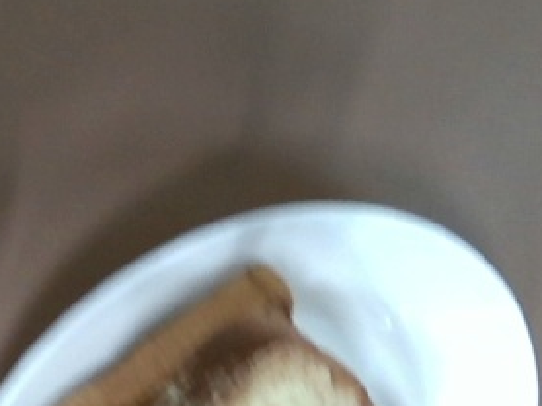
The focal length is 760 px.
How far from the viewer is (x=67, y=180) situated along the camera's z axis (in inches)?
8.84

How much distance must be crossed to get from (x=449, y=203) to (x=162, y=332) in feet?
0.42

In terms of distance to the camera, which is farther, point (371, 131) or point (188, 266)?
point (371, 131)

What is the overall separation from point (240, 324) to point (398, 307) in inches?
2.90

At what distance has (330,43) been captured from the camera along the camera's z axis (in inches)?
9.80

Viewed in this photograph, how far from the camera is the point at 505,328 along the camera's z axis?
28.8 cm

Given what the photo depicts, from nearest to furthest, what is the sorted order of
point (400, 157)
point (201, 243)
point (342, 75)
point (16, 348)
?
point (201, 243), point (16, 348), point (342, 75), point (400, 157)

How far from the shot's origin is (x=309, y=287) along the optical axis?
25.2 centimetres

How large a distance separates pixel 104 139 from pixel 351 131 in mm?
86

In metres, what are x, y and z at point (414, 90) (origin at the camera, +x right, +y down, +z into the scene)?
(0.047, -0.038, 0.269)

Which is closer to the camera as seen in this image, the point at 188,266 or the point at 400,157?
the point at 188,266

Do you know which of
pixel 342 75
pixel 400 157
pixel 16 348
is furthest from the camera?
pixel 400 157

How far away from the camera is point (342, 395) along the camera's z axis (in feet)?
0.75

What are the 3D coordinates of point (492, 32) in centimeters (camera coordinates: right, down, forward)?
(7.4, -5.9, 27.6)

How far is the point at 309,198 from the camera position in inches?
10.42

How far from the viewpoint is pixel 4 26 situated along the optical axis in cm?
20.3

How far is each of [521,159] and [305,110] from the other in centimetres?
9.5

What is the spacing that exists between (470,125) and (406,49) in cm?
4.1

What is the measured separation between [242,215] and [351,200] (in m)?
0.04

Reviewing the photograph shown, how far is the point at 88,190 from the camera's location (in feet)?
0.75

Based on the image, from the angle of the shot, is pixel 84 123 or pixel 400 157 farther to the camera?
pixel 400 157

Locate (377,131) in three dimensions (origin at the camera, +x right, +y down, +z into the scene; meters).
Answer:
(0.035, -0.024, 0.268)

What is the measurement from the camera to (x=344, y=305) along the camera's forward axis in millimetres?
266
